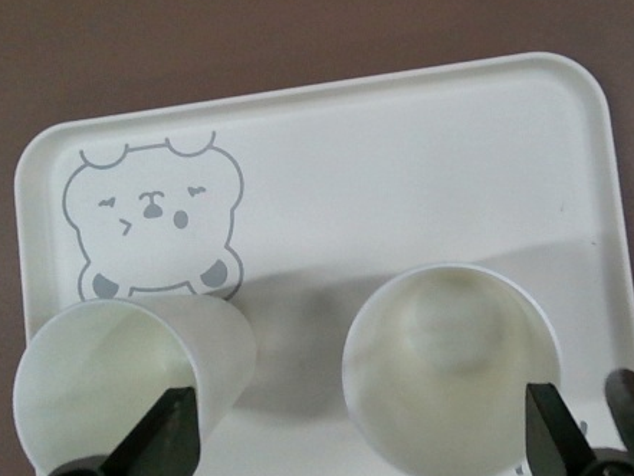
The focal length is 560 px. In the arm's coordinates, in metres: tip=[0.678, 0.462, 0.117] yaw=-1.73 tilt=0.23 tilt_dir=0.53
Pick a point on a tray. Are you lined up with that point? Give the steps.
Tray: at (325, 189)
Going straight down, the gripper lands at: (408, 324)
Offset right in the picture ≈ -0.042 m
Offset up in the picture ≈ 0.068 m
Picture right, in the arm's axes = (cos(yaw), sin(yaw)) = (cos(-1.73), sin(-1.73)) = (-0.159, -0.987)
Picture up, in the arm's axes = (-sin(yaw), cos(yaw)) = (0.987, -0.159)
Move = offset right · picture right + offset up · picture up = -0.042 · (-0.159, -0.987) + 0.068 · (0.987, -0.159) = (0.074, 0.031) m
New position = tip + move = (0.678, 0.462) + (0.074, 0.031) = (0.752, 0.493) m
Distance to move = √(0.074² + 0.031²) = 0.080 m
Lined up (within 0.02 m)? 0.080 ≥ 0.02, so no
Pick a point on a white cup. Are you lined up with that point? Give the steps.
White cup: at (101, 361)
Going straight down, the gripper lands at: (408, 324)
Offset right in the picture ≈ -0.135 m
Offset up in the picture ≈ -0.012 m
Picture right, in the arm's axes = (cos(yaw), sin(yaw)) = (cos(-1.73), sin(-1.73)) = (-0.159, -0.987)
Picture up, in the arm's axes = (-sin(yaw), cos(yaw)) = (0.987, -0.159)
Move = offset right · picture right + offset up · picture up = -0.135 · (-0.159, -0.987) + (-0.012) · (0.987, -0.159) = (0.010, 0.135) m
New position = tip + move = (0.678, 0.462) + (0.010, 0.135) = (0.688, 0.597) m
Distance to move = √(0.010² + 0.135²) = 0.135 m
Lined up (within 0.02 m)? 0.135 ≥ 0.02, so no
